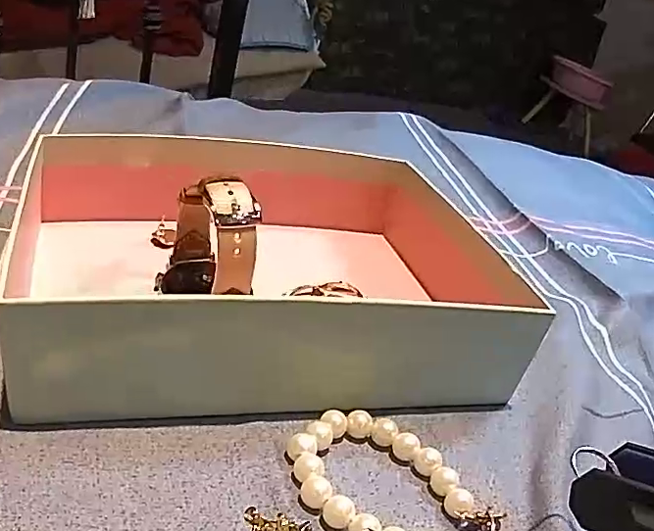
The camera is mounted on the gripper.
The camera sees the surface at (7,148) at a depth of 33.9 centimeters.
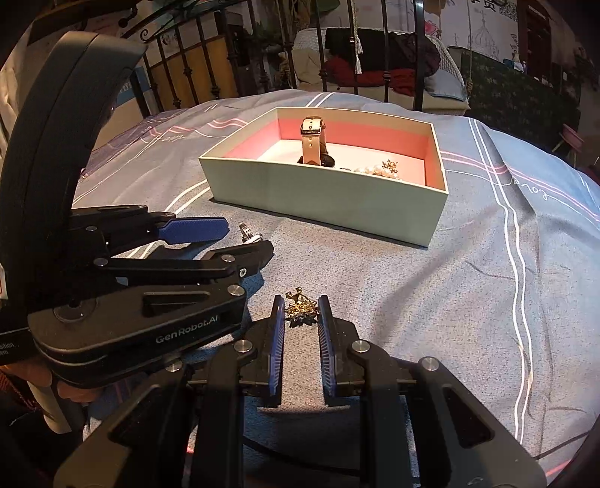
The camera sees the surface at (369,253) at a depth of 14.9 centimeters.
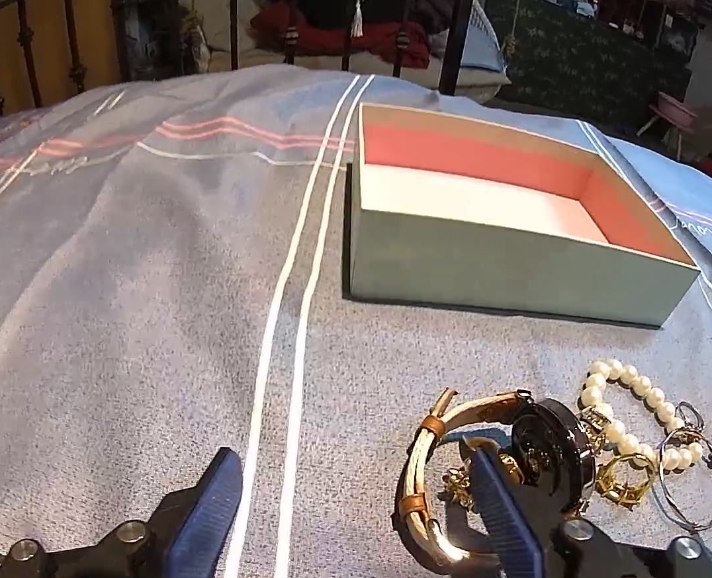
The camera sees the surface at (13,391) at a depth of 12.2 centimeters.
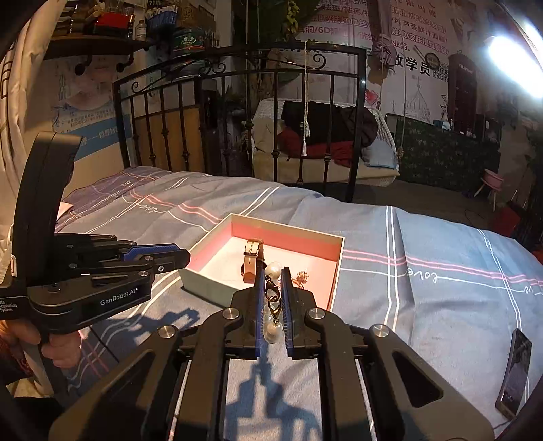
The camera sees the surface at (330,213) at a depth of 44.4 centimeters.
